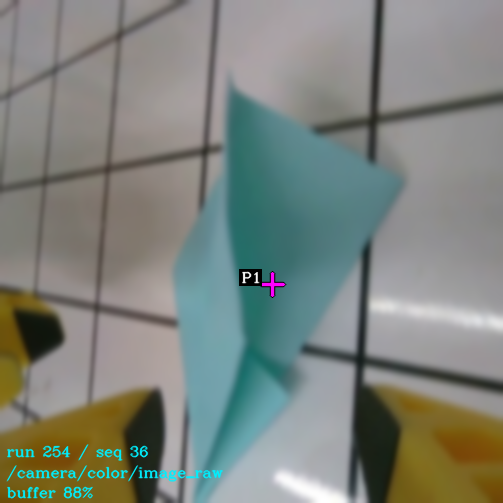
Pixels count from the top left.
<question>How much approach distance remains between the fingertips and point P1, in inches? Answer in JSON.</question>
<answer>{"estimate_in": 4.1}</answer>
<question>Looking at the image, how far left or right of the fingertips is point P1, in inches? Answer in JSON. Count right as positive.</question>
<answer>{"right_in": 0.3}</answer>
